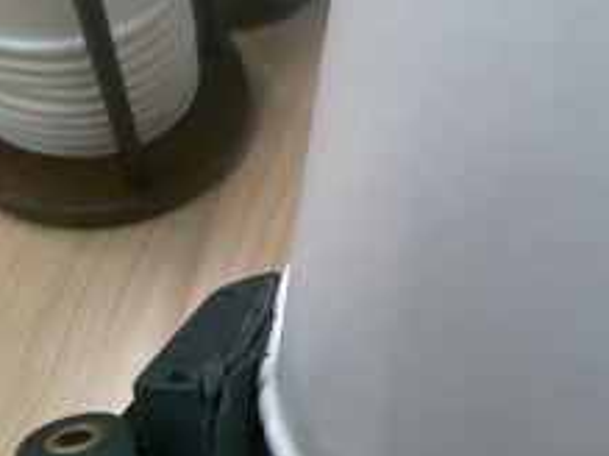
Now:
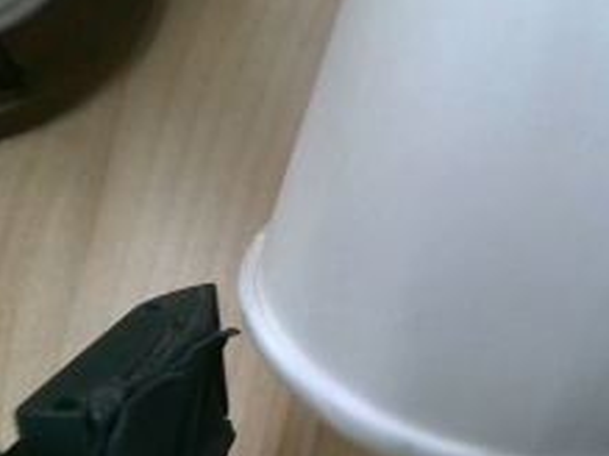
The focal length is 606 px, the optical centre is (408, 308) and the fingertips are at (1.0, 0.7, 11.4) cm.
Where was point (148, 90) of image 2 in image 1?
[238, 195]
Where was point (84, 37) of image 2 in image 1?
[197, 153]
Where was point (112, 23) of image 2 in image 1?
[218, 145]
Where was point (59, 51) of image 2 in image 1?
[178, 162]
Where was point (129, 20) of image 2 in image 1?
[230, 143]
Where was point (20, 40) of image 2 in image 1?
[151, 153]
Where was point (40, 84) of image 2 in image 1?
[159, 188]
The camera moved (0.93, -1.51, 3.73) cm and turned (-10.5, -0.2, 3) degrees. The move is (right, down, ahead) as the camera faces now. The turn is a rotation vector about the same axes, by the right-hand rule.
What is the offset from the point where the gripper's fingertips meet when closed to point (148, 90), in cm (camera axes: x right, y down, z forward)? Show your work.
In image 1: (238, 195)
Lens distortion: small
With the camera's turn undone = (238, 195) rotated by (10.5, 0.2, -3) degrees = (223, 85)
Parallax in x = 223 - 148 = 75 px
Pixels from centre = 223 - 408 = -185 px
Depth = (focal length × move right - pixels from centre × move ahead) / parallax = (606 × 0.93 - (-185) × 3.73) / 75 = (563.58 - (-690.05)) / 75 = 1253.63 / 75 = 16.7 cm
Right of the camera = (x - centre x) × depth / focal length = (148 - 408) × 16.7 / 606 = -7.2 cm
Down from the camera = (y - centre y) × depth / focal length = (90 - 308) × 16.7 / 606 = -6.0 cm
From the fingertips = (right, down, depth) - fingertips = (-7.2, -6.0, 16.7) - (1.0, 0.7, 11.4) = (-8.2, -6.7, 5.3) cm
Is that point where the fingertips would close? no
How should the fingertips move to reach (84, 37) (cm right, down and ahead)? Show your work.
In image 1: (197, 153)
Lens distortion: small
With the camera's turn undone = (197, 153) rotated by (10.5, 0.2, -3) degrees = (174, 40)
Parallax in x = 174 - 84 = 90 px
Pixels from centre = 174 - 408 = -234 px
Depth = (focal length × move right - pixels from centre × move ahead) / parallax = (606 × 0.93 - (-234) × 3.73) / 90 = (563.58 - (-872.82)) / 90 = 1436.4 / 90 = 16.0 cm
Right of the camera ≈ -8.7 cm
Down from the camera ≈ -7.2 cm
From the fingertips = (right, down, depth) - fingertips = (-8.7, -7.2, 16.0) - (1.0, 0.7, 11.4) = (-9.7, -7.9, 4.6) cm
Is that point where the fingertips would close? no
